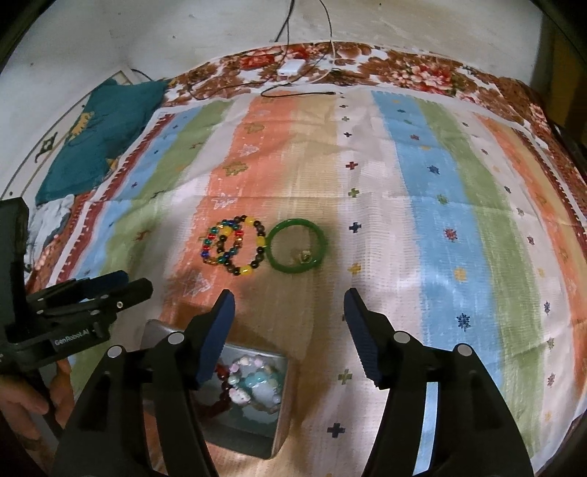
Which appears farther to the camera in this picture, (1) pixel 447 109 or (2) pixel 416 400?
(1) pixel 447 109

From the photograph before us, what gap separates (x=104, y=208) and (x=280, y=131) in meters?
0.433

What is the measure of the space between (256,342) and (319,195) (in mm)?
211

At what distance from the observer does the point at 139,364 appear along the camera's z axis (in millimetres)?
60

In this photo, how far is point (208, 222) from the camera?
31.5cm

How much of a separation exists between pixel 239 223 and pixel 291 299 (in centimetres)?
12.8

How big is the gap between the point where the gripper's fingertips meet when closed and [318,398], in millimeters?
123

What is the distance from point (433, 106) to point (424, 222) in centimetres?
43.0

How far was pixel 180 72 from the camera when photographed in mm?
763

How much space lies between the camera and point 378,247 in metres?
0.254

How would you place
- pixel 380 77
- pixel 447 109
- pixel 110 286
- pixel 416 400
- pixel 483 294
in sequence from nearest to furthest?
pixel 416 400, pixel 110 286, pixel 483 294, pixel 447 109, pixel 380 77

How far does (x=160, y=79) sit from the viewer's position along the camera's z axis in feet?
2.425

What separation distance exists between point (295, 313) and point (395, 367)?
176 mm

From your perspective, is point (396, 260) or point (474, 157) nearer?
point (396, 260)

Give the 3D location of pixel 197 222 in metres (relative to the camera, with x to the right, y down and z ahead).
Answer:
(-0.143, -0.027, 0.318)

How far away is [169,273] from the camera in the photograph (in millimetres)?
273

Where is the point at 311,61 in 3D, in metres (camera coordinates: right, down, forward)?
(0.068, -0.642, 0.622)

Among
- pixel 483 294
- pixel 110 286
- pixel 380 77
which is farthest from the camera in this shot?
pixel 380 77

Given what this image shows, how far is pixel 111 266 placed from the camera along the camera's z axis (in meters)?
0.294

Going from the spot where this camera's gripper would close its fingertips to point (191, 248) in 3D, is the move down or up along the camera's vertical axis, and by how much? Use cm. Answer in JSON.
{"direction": "up", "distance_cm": 2.5}

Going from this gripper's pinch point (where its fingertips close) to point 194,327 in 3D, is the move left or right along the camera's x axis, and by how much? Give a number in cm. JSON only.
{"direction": "left", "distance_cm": 4.2}

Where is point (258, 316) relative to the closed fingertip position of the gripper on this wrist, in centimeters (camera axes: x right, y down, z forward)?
(-3.9, 4.6, 10.6)

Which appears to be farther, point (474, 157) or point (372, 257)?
point (474, 157)

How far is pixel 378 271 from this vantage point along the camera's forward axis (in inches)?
9.42

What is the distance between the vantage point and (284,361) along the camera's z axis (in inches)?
5.79

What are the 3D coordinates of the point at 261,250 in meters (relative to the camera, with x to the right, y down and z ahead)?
(-0.038, 0.012, 0.271)

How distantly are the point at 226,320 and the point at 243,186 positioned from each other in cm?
27.5
